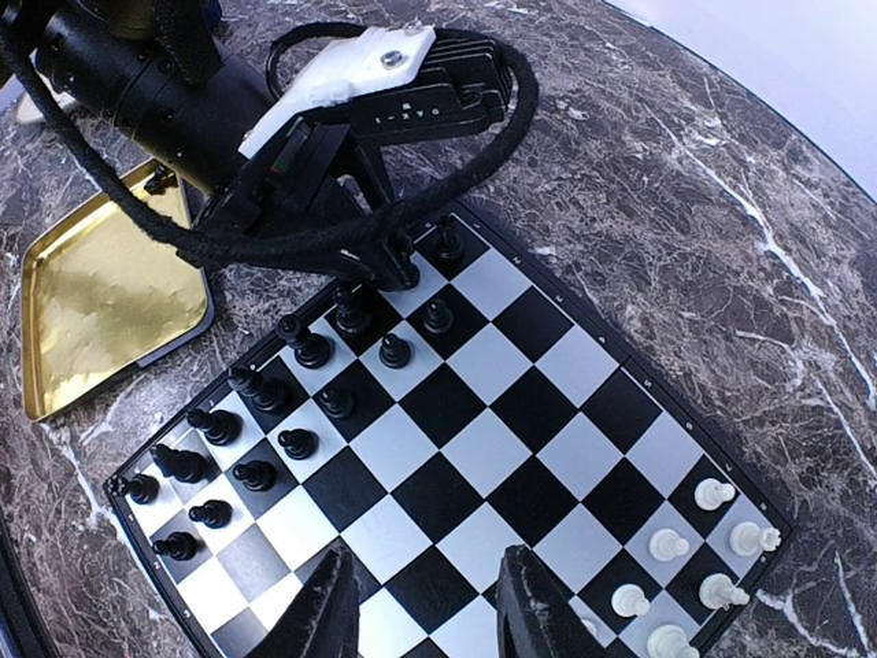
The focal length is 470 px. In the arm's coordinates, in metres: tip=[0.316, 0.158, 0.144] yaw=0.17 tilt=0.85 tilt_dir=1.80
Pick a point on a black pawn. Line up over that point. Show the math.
Black pawn: pixel (214, 513)
Spot straight below the gripper: (446, 542)
Error right in the image ~ -0.115 m
Error up in the image ~ 0.009 m
Image right, in the arm's axes = (cos(yaw), sin(yaw)) = (cos(0.17), sin(0.17)) = (0.986, 0.169)
Image up, in the arm's axes = (-sin(yaw), cos(yaw)) = (-0.169, 0.986)
Move = error right * image right + error up * image up = -0.115 * (0.986, 0.169) + 0.009 * (-0.169, 0.986) = (-0.115, -0.011) m
New position = tip + move = (0.316, 0.158) + (-0.115, -0.011) = (0.201, 0.147) m
Length of the move = sqrt((-0.115)**2 + (-0.011)**2) = 0.116 m
Lined up before moving (within 0.02 m)? 0.116 >= 0.02, so no
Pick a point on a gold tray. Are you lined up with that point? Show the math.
Gold tray: pixel (111, 300)
Spot straight below the gripper: (446, 542)
Error right in the image ~ -0.239 m
Error up in the image ~ 0.145 m
Image right, in the arm's axes = (cos(yaw), sin(yaw)) = (cos(0.17), sin(0.17)) = (0.986, 0.169)
Image up, in the arm's axes = (-sin(yaw), cos(yaw)) = (-0.169, 0.986)
Move = error right * image right + error up * image up = -0.239 * (0.986, 0.169) + 0.145 * (-0.169, 0.986) = (-0.260, 0.103) m
New position = tip + move = (0.316, 0.158) + (-0.260, 0.103) = (0.056, 0.261) m
Length of the move = sqrt((-0.260)**2 + 0.103**2) = 0.280 m
Lined up (within 0.02 m)? 0.280 >= 0.02, so no
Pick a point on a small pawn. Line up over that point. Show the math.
Small pawn: pixel (710, 494)
Spot straight below the gripper: (446, 542)
Error right in the image ~ 0.127 m
Error up in the image ~ 0.012 m
Image right, in the arm's axes = (cos(yaw), sin(yaw)) = (cos(0.17), sin(0.17)) = (0.986, 0.169)
Image up, in the arm's axes = (-sin(yaw), cos(yaw)) = (-0.169, 0.986)
Move = error right * image right + error up * image up = 0.127 * (0.986, 0.169) + 0.012 * (-0.169, 0.986) = (0.123, 0.033) m
New position = tip + move = (0.316, 0.158) + (0.123, 0.033) = (0.439, 0.191) m
Length of the move = sqrt(0.123**2 + 0.033**2) = 0.127 m
Lined up before moving (within 0.02 m)? 0.127 >= 0.02, so no
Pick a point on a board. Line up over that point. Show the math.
Board: pixel (525, 428)
Spot straight below the gripper: (446, 542)
Error right in the image ~ 0.039 m
Error up in the image ~ 0.053 m
Image right, in the arm's axes = (cos(yaw), sin(yaw)) = (cos(0.17), sin(0.17)) = (0.986, 0.169)
Image up, in the arm's axes = (-sin(yaw), cos(yaw)) = (-0.169, 0.986)
Move = error right * image right + error up * image up = 0.039 * (0.986, 0.169) + 0.053 * (-0.169, 0.986) = (0.029, 0.059) m
New position = tip + move = (0.316, 0.158) + (0.029, 0.059) = (0.345, 0.217) m
Length of the move = sqrt(0.029**2 + 0.059**2) = 0.066 m
Lined up before moving (within 0.02 m)? 0.066 >= 0.02, so no
